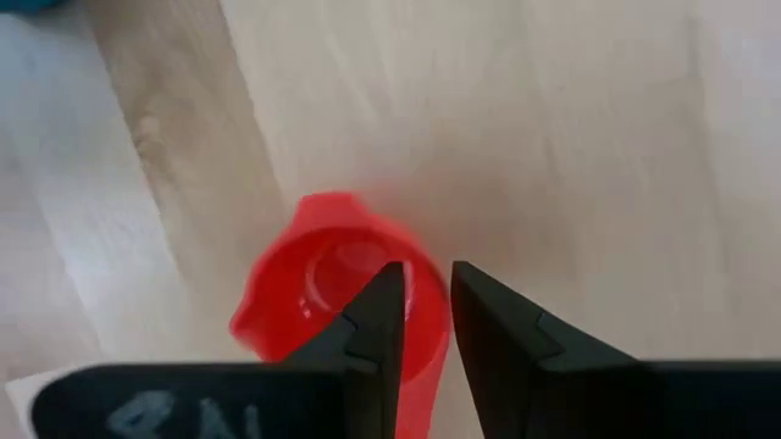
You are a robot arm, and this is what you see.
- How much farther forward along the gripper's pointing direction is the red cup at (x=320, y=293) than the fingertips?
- 0.007 m in the pointing direction.
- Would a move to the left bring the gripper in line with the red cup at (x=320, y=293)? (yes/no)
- Yes
